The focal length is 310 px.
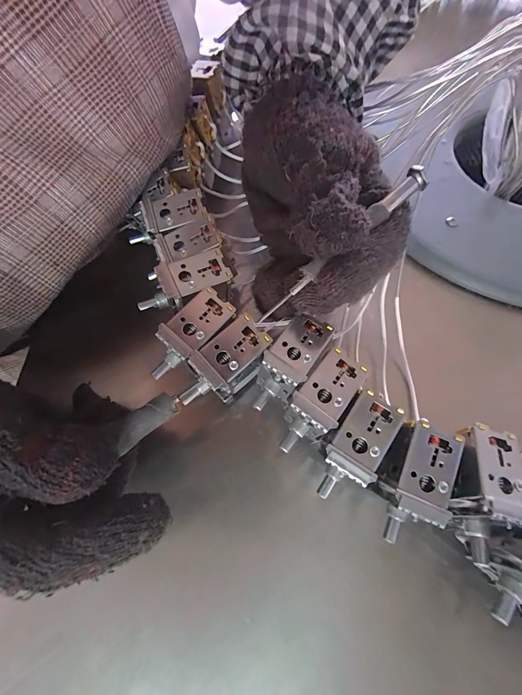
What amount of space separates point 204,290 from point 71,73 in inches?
4.49

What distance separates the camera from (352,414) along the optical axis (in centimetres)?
14.2

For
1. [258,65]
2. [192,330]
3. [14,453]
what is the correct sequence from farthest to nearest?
1. [258,65]
2. [192,330]
3. [14,453]

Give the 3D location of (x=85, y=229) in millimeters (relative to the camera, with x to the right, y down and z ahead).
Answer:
(-98, -66, 174)

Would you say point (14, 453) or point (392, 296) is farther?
point (392, 296)

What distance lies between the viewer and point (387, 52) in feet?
0.720

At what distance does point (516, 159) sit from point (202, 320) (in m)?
0.261

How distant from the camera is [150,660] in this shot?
305mm

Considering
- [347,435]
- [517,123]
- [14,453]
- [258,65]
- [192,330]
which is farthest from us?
[517,123]

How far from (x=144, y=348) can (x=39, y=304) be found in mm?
91

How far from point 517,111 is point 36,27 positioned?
281mm

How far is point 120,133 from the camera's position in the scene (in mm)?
172

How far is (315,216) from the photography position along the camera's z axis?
0.128 meters

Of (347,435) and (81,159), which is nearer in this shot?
(347,435)

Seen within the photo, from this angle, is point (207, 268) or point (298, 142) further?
point (207, 268)

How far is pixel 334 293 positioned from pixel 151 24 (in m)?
0.169

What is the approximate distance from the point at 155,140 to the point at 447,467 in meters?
0.233

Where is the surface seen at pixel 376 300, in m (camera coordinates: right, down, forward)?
(0.076, -0.031, 0.208)

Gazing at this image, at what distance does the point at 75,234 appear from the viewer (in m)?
0.172

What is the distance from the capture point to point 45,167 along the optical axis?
151mm

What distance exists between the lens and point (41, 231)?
16.0cm

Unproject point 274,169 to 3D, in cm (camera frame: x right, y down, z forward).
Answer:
(0.7, -9.1, 16.1)

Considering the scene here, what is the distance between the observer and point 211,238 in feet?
0.599
